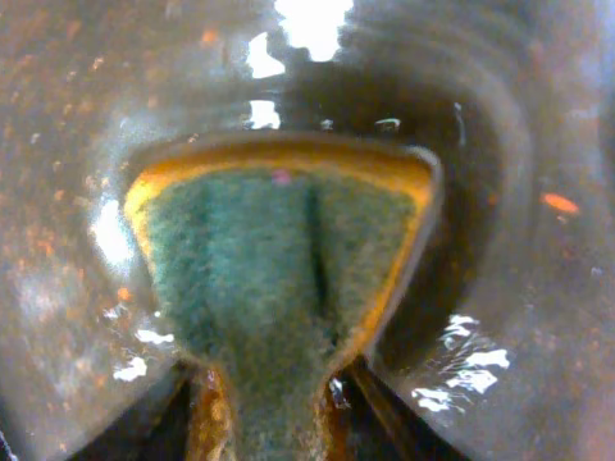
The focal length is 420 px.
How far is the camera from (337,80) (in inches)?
3.21

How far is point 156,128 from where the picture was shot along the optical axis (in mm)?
87

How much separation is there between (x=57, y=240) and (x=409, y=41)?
89 millimetres

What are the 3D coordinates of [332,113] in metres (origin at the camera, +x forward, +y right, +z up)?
(0.084, 0.005, 0.024)

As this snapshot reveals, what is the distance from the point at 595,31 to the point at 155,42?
81 millimetres

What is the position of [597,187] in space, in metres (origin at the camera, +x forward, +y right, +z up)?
(0.086, 0.056, 0.008)

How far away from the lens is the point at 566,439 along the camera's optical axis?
4.10 inches

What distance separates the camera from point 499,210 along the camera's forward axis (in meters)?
0.090

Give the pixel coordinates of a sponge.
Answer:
[285, 256]

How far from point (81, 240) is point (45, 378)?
0.043 meters

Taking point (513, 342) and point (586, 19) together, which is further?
point (513, 342)

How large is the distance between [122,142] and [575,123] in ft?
0.299

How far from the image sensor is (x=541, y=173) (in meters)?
0.087

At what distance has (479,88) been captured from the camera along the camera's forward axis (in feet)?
0.270

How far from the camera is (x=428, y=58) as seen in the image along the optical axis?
81 millimetres

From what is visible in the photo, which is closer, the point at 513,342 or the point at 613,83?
the point at 613,83

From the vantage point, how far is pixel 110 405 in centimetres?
10.9
